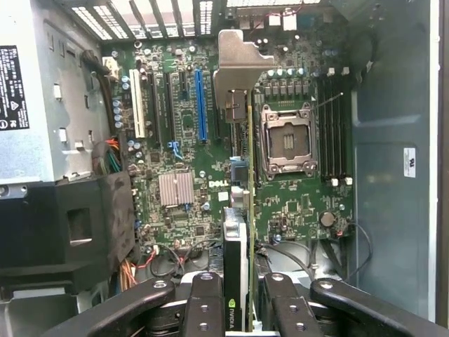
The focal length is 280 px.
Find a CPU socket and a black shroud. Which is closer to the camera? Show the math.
CPU socket: at (287, 140), depth ≈ 37.9 cm
Black shroud: at (77, 225), depth ≈ 24.3 cm
Comparison: 24.3 < 37.9
Answer: black shroud
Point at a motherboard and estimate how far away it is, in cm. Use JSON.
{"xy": [175, 147], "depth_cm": 35.9}
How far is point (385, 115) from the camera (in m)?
0.317
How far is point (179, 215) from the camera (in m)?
0.382
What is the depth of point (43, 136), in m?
0.221
